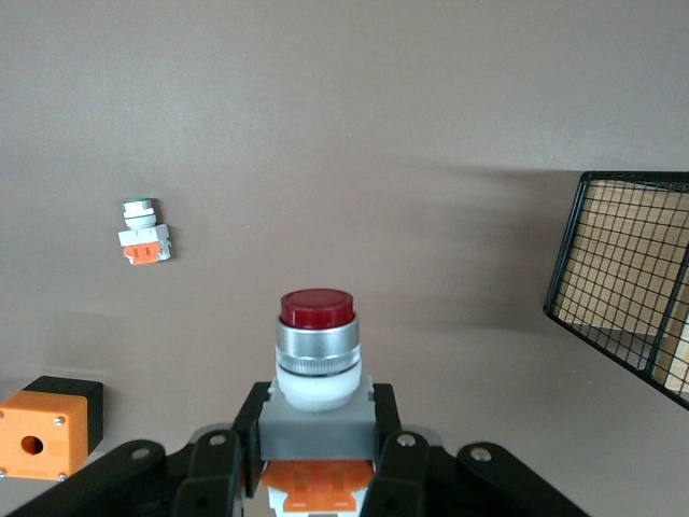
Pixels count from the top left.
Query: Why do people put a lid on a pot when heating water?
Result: A lid keeps the heat in, so the water boils faster and uses less energy.
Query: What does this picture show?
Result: It shows a gripper around a red-capped push-button part over a grey surface, with a green-topped part, an orange and black box and a wire mesh basket nearby.
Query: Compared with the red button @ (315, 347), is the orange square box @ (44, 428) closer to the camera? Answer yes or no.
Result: no
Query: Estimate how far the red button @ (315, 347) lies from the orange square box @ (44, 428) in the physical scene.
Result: approx. 425 millimetres
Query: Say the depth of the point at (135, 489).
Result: approx. 101 millimetres
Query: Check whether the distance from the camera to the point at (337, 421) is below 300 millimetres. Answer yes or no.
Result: yes
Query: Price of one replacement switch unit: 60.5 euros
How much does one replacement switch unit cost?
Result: 60.5 euros
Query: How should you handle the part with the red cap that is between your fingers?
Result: Keep a steady, gentle grip on its lower body and avoid pressing the red cap.
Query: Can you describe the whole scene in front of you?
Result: My black gripper fingers are around a part with a red cap, a silver ring and an orange base, above a plain grey surface. A similar part with a green top lies farther away on the left, and an orange and black box with a round hole is at the lower left. On the right there is a black wire mesh basket with a tan lining or panel visible through it.
